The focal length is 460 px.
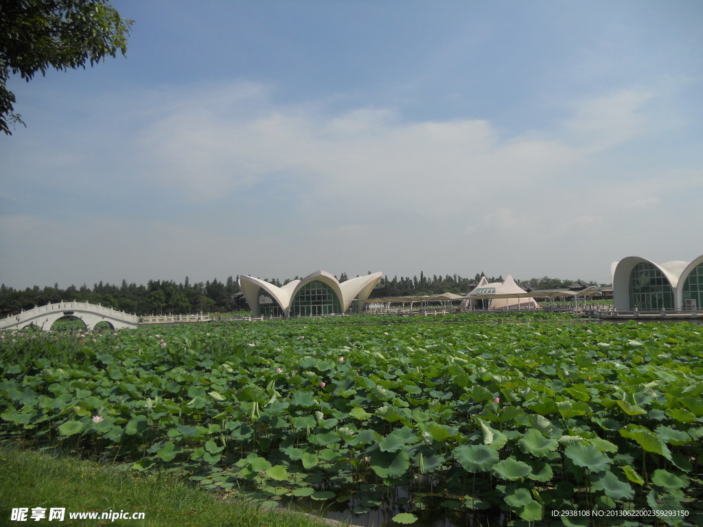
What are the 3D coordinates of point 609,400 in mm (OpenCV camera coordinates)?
(2046, 1087, 3666)

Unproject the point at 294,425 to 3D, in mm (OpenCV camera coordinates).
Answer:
(-490, 1399, 3998)

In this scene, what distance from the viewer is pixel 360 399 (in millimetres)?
4688

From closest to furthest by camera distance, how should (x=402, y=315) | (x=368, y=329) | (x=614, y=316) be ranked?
(x=368, y=329) < (x=614, y=316) < (x=402, y=315)

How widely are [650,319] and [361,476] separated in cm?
2257

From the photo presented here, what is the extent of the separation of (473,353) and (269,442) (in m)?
4.34

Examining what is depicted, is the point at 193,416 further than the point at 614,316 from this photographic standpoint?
No

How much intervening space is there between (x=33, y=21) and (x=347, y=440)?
20.1 feet

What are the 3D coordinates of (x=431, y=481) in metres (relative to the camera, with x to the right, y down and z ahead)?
(0.65, 1.76, 3.74)

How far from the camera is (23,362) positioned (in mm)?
6688

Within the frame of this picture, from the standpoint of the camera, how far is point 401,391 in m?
5.58

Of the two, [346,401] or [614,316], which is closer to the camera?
[346,401]

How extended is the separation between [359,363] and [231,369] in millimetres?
1764

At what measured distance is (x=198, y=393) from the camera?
5.05 meters

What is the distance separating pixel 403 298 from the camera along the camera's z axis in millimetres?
38438

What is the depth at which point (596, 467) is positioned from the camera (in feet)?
9.14

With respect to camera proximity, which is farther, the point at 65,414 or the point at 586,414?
the point at 65,414

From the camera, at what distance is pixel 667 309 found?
2608cm

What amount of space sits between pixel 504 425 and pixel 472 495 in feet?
2.44

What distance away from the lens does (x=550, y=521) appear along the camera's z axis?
9.86ft

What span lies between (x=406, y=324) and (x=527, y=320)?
685cm

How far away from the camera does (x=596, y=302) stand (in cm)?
3981

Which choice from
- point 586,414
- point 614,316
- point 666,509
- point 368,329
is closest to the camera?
point 666,509
